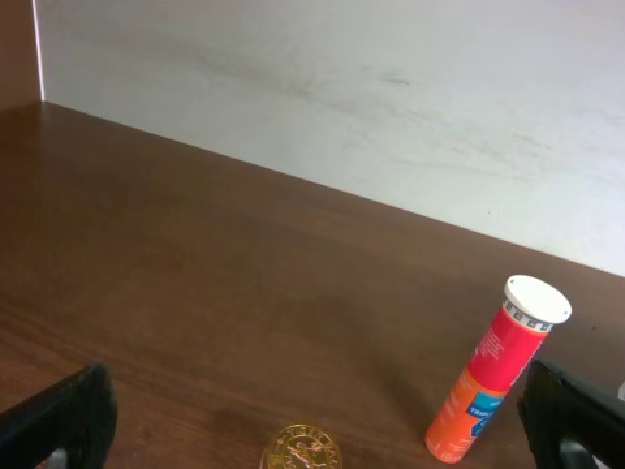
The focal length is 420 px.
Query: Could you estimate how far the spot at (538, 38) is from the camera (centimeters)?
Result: 49.1
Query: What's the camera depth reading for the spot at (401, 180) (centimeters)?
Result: 60.4
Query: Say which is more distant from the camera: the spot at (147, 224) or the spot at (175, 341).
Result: spot at (147, 224)
